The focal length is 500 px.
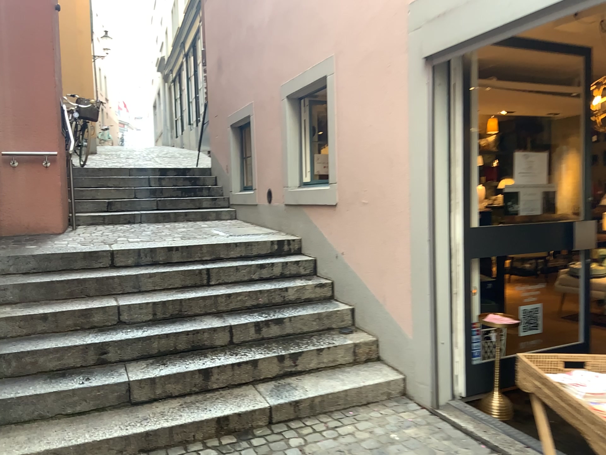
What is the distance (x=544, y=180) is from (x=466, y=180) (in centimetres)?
64

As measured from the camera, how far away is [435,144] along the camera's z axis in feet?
10.2

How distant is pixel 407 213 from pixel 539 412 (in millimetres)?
1635

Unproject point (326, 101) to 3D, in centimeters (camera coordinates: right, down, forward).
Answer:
(25, -111, 443)

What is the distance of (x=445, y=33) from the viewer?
2.82 metres

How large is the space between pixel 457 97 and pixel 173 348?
249 centimetres

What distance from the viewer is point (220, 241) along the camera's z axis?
4.75m

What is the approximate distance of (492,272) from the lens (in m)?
3.41

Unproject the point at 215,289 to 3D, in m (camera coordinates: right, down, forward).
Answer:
(-0.67, 0.50, 4.11)

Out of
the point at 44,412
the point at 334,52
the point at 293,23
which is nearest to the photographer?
the point at 44,412

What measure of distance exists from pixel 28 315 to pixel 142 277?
34.2 inches

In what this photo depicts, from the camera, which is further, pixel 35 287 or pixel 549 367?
pixel 35 287

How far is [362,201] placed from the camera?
3.85 meters

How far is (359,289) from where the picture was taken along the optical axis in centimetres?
395

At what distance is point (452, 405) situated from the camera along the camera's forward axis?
3166 mm

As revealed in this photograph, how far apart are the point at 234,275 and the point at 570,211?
2.71 metres

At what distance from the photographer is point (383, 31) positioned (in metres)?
3.47

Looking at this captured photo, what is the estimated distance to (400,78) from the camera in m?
3.36

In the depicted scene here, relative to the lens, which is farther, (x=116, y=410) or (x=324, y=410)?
(x=324, y=410)

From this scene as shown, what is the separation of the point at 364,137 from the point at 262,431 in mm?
2169

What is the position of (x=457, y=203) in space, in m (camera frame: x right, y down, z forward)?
(1.01, -0.15, 3.19)

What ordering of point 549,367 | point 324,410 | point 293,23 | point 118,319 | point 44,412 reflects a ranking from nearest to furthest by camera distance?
point 549,367 → point 44,412 → point 324,410 → point 118,319 → point 293,23
